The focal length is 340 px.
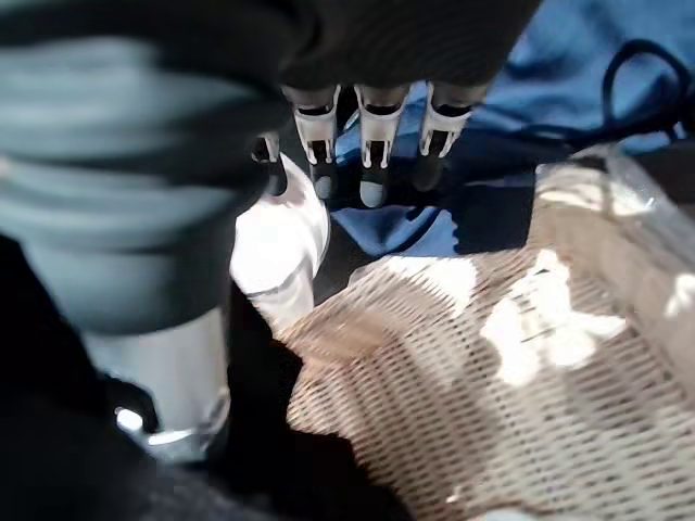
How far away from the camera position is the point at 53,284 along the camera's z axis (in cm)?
6.7

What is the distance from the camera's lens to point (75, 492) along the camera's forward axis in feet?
0.276

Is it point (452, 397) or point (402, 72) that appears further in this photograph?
point (452, 397)

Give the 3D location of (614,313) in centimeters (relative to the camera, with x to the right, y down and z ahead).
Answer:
(18.5, 2.4, 22.6)

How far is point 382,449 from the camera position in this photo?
0.920 feet

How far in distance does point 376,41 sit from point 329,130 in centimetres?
9.4

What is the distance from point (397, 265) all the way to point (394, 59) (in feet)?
0.580

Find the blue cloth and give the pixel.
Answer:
[564, 75]

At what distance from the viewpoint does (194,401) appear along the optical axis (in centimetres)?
9.4

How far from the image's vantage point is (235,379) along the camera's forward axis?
14.3cm

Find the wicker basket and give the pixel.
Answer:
[490, 379]

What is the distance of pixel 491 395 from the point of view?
252mm

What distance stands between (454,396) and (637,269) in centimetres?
14.3

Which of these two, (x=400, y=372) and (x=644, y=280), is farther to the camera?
(x=400, y=372)

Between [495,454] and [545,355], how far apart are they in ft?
0.253

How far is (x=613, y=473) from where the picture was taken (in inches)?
8.16

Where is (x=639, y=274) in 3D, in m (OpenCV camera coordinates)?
(0.173, -0.002, 0.194)

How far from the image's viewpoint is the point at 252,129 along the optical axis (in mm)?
60
